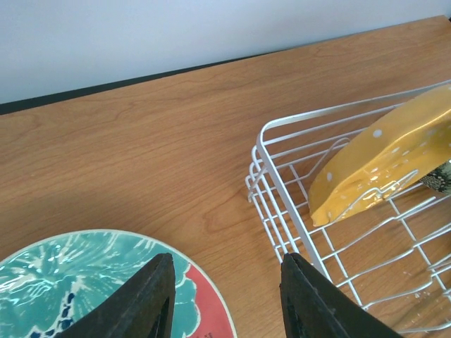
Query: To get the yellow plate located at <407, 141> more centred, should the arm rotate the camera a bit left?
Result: No
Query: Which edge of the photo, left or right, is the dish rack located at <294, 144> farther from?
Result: Left
